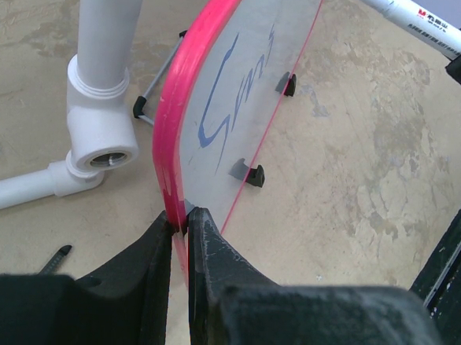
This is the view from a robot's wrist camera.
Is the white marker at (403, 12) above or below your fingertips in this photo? Above.
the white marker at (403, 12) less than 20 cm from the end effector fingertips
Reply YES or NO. YES.
